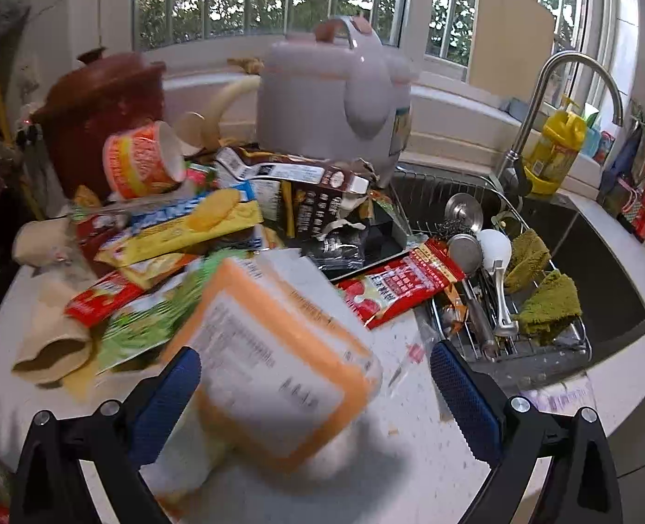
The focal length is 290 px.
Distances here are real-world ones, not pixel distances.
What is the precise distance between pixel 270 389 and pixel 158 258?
0.15m

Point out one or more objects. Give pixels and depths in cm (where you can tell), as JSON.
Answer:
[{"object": "orange package", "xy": [276, 363], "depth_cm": 13.0}, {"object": "pale rice cooker", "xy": [336, 85], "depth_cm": 25.4}, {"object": "faucet", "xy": [536, 103]}]

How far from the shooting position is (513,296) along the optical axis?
0.36 meters

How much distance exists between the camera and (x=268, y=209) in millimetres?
268

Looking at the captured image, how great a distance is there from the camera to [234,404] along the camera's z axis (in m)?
0.13

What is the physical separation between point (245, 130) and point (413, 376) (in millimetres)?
461

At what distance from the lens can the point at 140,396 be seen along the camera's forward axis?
0.225ft

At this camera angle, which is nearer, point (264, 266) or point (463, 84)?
point (264, 266)

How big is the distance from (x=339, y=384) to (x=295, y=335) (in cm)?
3.2

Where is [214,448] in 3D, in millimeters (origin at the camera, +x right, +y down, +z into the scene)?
(-66, 115, 139)

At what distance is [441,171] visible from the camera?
483 millimetres

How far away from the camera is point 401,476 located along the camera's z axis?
0.494 ft

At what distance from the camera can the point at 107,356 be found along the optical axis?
0.14 m

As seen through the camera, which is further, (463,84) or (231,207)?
(463,84)

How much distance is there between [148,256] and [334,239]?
167mm

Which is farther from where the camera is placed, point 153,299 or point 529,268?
point 529,268

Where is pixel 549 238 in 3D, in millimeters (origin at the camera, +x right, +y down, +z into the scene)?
(585, -65, 561)

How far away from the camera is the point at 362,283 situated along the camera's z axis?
0.845 ft
